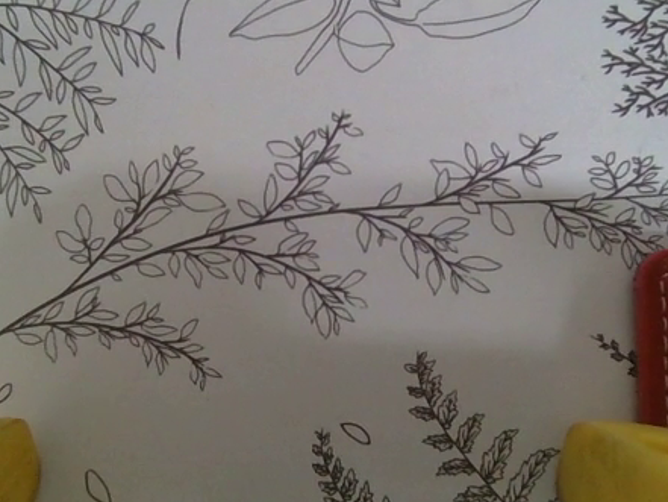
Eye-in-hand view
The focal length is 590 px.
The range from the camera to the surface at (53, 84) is 9.6 cm.
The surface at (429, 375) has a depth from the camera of 9.4 cm.
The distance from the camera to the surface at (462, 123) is 9.4 cm.
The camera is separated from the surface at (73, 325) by 9.6 cm.
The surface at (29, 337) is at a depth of 9.6 cm.
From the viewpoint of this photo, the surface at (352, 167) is 9.5 cm away.
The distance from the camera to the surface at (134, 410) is 9.6 cm.
